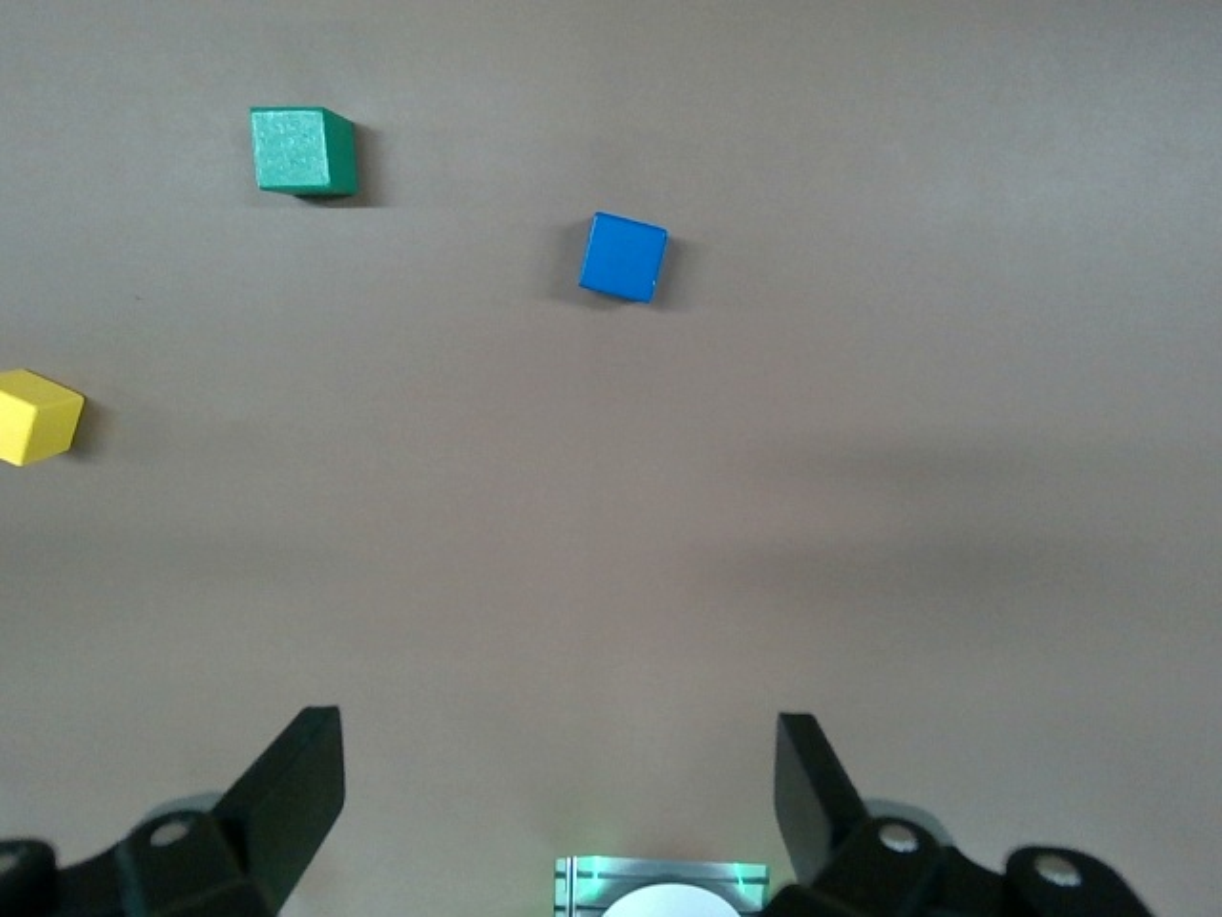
Before I do anything, I need to know how wide the blue cube at pixel 623,256 is.

About 5.3cm

Find the depth of the blue cube at pixel 623,256.

About 49.0cm

